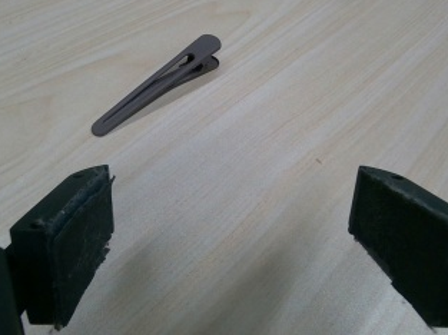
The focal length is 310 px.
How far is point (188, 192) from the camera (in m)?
0.133
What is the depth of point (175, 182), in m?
0.135
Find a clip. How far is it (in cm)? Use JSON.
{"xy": [201, 63], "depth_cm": 16.1}
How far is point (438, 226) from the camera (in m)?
0.066
